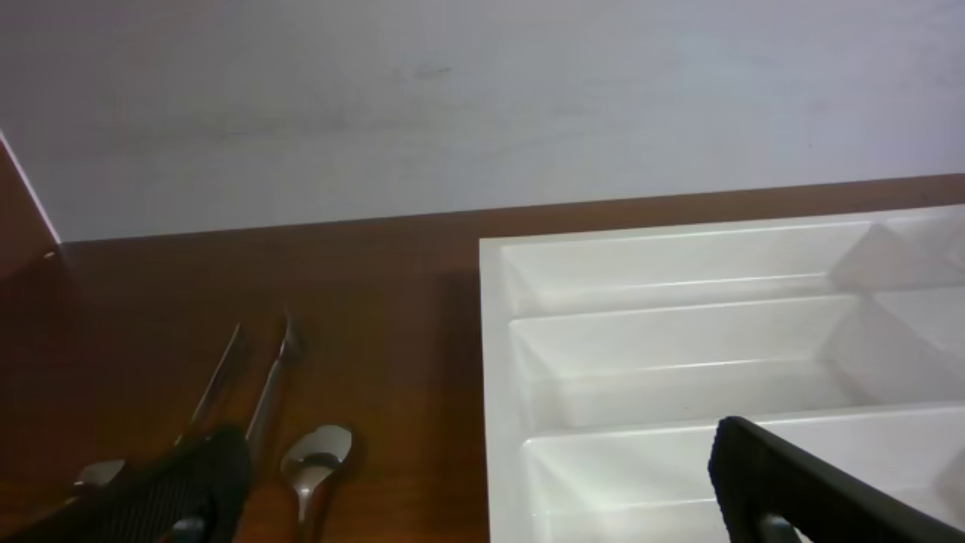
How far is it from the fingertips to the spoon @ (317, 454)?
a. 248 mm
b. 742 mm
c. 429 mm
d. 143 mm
a. 248 mm
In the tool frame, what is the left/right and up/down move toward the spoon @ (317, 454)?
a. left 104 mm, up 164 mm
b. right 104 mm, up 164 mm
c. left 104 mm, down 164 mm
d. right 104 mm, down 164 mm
c. left 104 mm, down 164 mm
